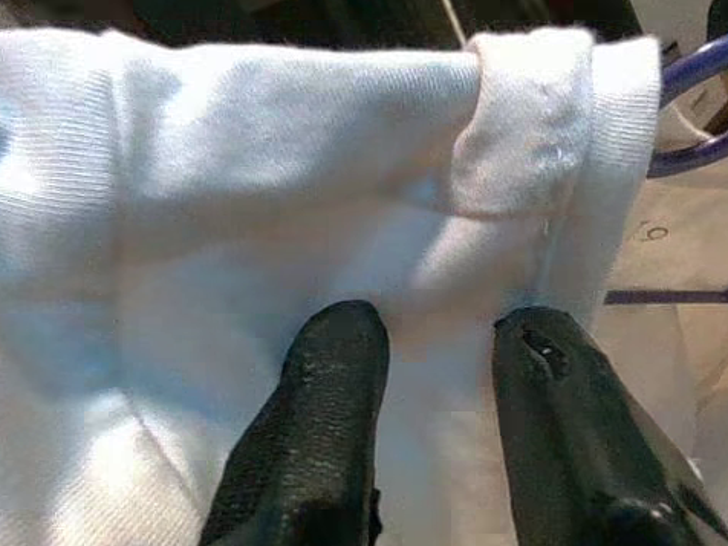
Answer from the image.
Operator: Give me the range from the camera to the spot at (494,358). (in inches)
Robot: 3.7 inches
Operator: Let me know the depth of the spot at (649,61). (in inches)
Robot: 3.5 inches
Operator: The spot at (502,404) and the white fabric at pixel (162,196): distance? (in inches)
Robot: 2.1 inches
